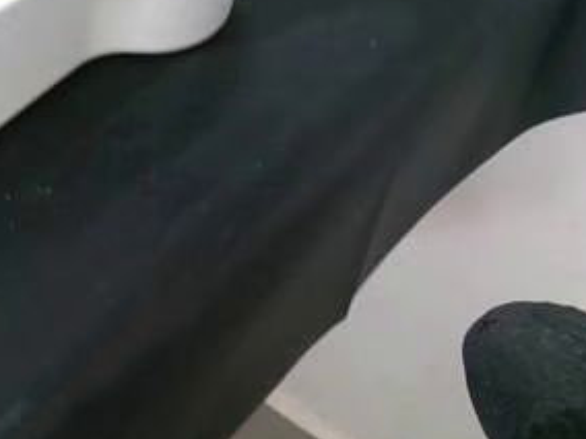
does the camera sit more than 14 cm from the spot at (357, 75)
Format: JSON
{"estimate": true}
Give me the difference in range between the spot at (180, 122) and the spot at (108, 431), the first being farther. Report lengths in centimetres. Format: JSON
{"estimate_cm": 4.0}
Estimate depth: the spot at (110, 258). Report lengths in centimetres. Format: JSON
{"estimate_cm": 19.2}
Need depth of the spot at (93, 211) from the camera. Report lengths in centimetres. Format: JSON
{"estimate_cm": 19.8}
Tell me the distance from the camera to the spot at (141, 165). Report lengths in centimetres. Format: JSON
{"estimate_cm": 21.1}
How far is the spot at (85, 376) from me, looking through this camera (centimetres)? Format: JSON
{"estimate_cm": 17.7}
